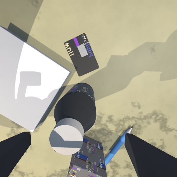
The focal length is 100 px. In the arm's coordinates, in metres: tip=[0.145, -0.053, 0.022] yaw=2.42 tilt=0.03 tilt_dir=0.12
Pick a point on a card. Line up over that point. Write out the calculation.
Card: at (81, 54)
Spot straight below the gripper: (78, 137)
Error right in the image ≈ -0.010 m (measured parallel to the ground, though from here the point appears right of the landing spot)
Error up in the image ≈ 0.107 m
Image right, in the arm's axes = (cos(yaw), sin(yaw)) = (cos(2.42), sin(2.42)) = (-0.751, 0.661)
Image up, in the arm's axes = (-sin(yaw), cos(yaw)) = (-0.661, -0.751)
Move = error right · image right + error up · image up = -0.010 · (-0.751, 0.661) + 0.107 · (-0.661, -0.751) = (-0.063, -0.087) m
Goal = tip + move = (0.145, -0.053) + (-0.063, -0.087) = (0.082, -0.140) m
Length of the move = √((-0.063)² + (-0.087)²) = 0.107 m
Lined up before the move (within 0.02 m)? 0.107 ≥ 0.02, so no
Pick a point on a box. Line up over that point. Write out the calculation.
Box: at (88, 160)
Spot straight below the gripper: (78, 137)
Error right in the image ≈ 0.011 m
Error up in the image ≈ -0.109 m
Image right, in the arm's axes = (cos(yaw), sin(yaw)) = (cos(2.42), sin(2.42)) = (-0.751, 0.661)
Image up, in the arm's axes = (-sin(yaw), cos(yaw)) = (-0.661, -0.751)
Move = error right · image right + error up · image up = 0.011 · (-0.751, 0.661) + (-0.109) · (-0.661, -0.751) = (0.064, 0.089) m
Goal = tip + move = (0.145, -0.053) + (0.064, 0.089) = (0.209, 0.036) m
Length of the move = √(0.064² + 0.089²) = 0.110 m
Lined up before the move (within 0.02 m)? 0.110 ≥ 0.02, so no
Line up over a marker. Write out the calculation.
Marker: at (116, 147)
Spot straight below the gripper: (78, 137)
Error right in the image ≈ 0.085 m
Error up in the image ≈ -0.128 m
Image right, in the arm's axes = (cos(yaw), sin(yaw)) = (cos(2.42), sin(2.42)) = (-0.751, 0.661)
Image up, in the arm's axes = (-sin(yaw), cos(yaw)) = (-0.661, -0.751)
Move = error right · image right + error up · image up = 0.085 · (-0.751, 0.661) + (-0.128) · (-0.661, -0.751) = (0.021, 0.152) m
Goal = tip + move = (0.145, -0.053) + (0.021, 0.152) = (0.166, 0.099) m
Length of the move = √(0.021² + 0.152²) = 0.153 m
Lined up before the move (within 0.02 m)? 0.153 ≥ 0.02, so no
